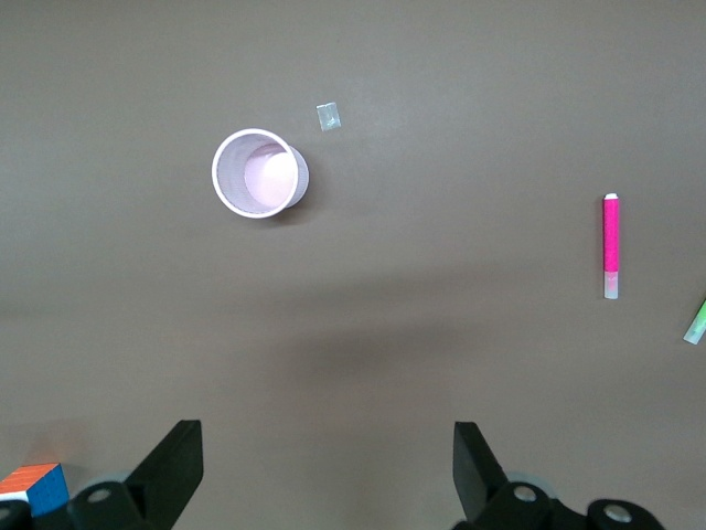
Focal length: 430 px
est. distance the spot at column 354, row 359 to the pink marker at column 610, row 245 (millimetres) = 354
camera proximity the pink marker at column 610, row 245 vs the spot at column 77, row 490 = pink marker at column 610, row 245
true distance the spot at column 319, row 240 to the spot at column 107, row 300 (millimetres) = 298
